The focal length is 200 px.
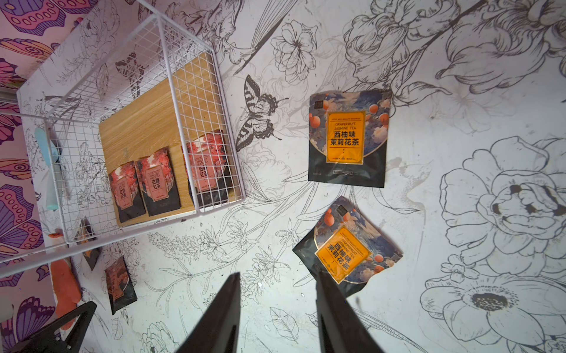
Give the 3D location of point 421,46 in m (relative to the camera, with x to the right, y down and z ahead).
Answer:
(0.128, -0.105, 0.177)

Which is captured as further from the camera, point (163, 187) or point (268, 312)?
point (163, 187)

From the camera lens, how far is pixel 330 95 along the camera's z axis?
0.209 m

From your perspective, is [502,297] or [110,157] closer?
[502,297]

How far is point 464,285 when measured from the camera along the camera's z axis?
0.177 meters

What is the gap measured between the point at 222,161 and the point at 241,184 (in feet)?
0.121

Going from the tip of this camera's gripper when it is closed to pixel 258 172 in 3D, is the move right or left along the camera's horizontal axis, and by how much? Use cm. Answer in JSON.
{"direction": "left", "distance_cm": 2.6}

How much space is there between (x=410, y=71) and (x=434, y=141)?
0.207 ft

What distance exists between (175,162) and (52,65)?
1.551 feet

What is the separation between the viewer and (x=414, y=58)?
0.180 m

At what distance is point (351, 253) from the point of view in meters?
0.207

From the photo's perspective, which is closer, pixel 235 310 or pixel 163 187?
pixel 235 310

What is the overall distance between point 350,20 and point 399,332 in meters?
0.298

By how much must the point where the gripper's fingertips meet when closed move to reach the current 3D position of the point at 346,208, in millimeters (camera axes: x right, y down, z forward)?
(73, -15, 117)

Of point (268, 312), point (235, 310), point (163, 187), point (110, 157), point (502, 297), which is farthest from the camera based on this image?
point (110, 157)

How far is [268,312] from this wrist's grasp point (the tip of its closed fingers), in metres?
0.210

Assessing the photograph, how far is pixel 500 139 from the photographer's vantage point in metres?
0.160

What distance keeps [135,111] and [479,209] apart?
0.460 metres

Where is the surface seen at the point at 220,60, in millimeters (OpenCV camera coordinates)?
(-78, -142, 269)

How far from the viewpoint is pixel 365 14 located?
19.3 centimetres

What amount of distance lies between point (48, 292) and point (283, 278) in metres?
0.812

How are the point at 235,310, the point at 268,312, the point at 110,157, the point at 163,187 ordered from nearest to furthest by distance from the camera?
the point at 235,310
the point at 268,312
the point at 163,187
the point at 110,157

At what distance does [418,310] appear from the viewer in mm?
193

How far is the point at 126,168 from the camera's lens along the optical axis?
1.141ft

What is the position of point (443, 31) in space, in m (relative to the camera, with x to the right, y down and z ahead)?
(0.142, -0.113, 0.170)

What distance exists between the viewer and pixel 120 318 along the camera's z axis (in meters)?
0.424

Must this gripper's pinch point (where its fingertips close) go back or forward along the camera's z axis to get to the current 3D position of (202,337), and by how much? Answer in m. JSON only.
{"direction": "back", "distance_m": 0.035}
